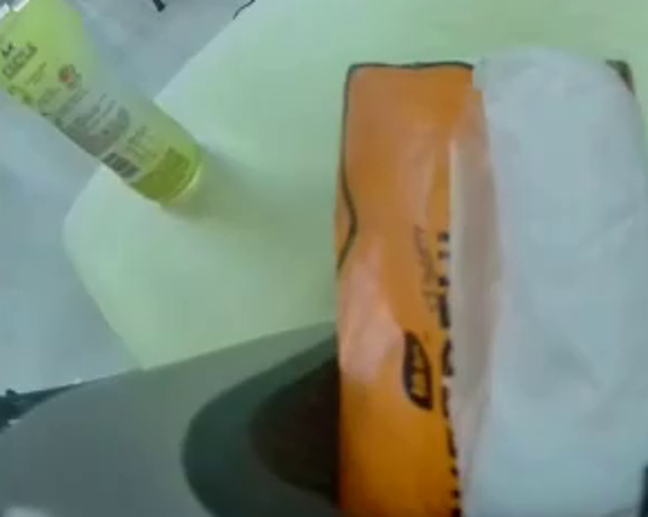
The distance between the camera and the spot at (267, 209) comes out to 0.266 meters.
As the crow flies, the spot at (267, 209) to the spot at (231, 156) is 0.065 meters.
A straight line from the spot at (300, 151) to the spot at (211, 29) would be 1.165 meters long.
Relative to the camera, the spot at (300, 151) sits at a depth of 0.268 meters.
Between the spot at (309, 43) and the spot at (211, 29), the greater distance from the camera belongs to the spot at (211, 29).
